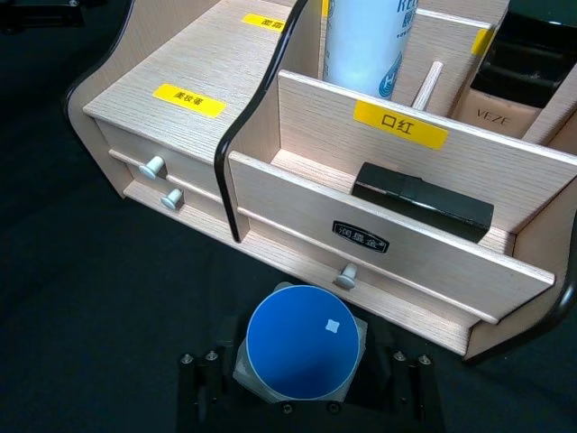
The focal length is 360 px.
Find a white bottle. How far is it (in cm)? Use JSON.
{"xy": [367, 31], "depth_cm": 17.1}
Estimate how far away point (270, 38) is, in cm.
26.3
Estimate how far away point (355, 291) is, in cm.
23.0
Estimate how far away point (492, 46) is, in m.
0.168
